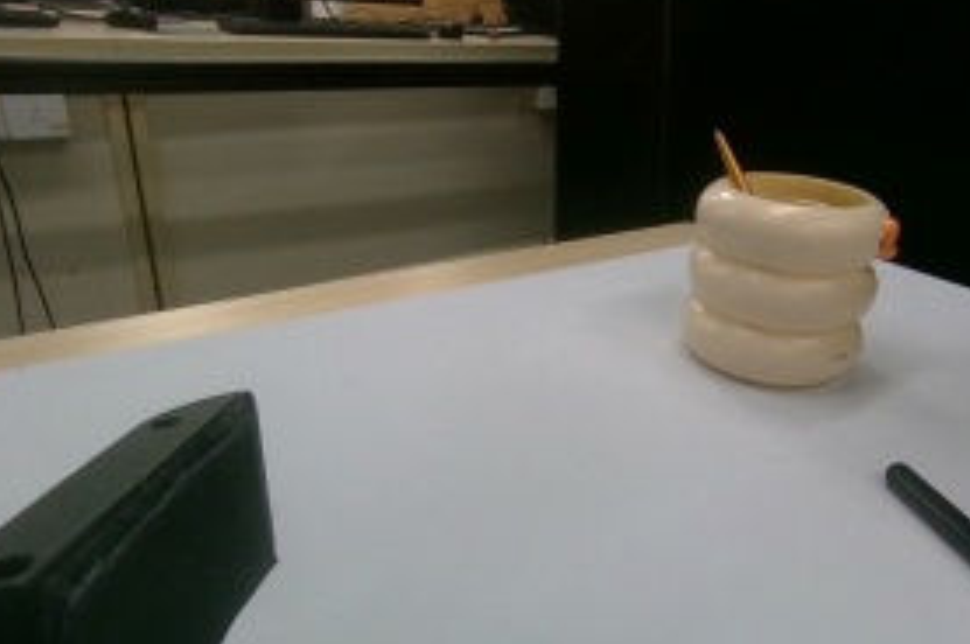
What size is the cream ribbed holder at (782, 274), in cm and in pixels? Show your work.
True size ≈ 9.6 cm
Opposite edges: (690, 268), (874, 291)
Apparent size = √((874 − 690)² + (291 − 268)²) = 185 px
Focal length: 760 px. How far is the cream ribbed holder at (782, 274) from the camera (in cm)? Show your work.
Depth = focal length × true size ÷ apparent size = 760 × 9.6 ÷ 185 = 39.4 cm
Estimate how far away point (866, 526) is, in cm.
30.8
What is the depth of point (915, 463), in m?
0.355
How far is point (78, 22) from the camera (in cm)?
139.8
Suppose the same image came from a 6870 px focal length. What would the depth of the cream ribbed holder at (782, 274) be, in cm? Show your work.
Depth = focal length × true size ÷ apparent size = 6870 × 9.6 ÷ 185 = 356.5 cm
